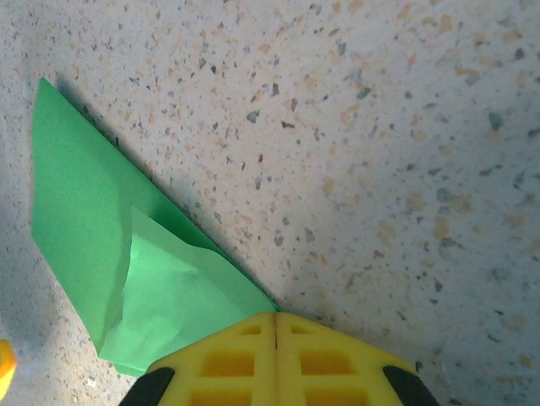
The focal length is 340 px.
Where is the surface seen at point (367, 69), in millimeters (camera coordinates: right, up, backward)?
(21, 29, -73)

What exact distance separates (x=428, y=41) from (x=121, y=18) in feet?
0.37

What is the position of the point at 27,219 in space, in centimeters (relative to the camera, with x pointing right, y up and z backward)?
(-15.0, -1.0, -20.7)

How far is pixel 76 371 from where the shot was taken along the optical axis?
0.18 meters

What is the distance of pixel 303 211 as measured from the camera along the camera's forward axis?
87 millimetres

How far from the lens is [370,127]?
0.07 metres

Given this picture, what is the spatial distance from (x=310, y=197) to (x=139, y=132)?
0.08 meters

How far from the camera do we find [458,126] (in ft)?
0.21

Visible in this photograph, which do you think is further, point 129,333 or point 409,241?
point 129,333

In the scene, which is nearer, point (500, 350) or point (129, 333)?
point (500, 350)

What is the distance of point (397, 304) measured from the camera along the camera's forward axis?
74 mm

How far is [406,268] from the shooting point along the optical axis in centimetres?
7.2

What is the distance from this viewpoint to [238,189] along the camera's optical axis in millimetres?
99

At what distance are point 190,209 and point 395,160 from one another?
0.07 meters

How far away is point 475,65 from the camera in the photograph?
0.201 ft

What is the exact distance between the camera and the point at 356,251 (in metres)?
0.08

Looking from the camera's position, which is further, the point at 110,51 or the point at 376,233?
the point at 110,51

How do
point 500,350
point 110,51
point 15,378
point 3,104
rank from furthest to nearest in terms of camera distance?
1. point 15,378
2. point 3,104
3. point 110,51
4. point 500,350

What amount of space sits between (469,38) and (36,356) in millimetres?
284

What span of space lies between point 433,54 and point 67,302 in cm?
20.3

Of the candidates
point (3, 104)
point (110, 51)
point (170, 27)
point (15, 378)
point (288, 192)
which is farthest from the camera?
point (15, 378)

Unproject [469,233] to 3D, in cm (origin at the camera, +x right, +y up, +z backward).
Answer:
(3.9, -0.6, -6.4)

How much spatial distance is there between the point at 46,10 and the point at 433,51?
0.608ft
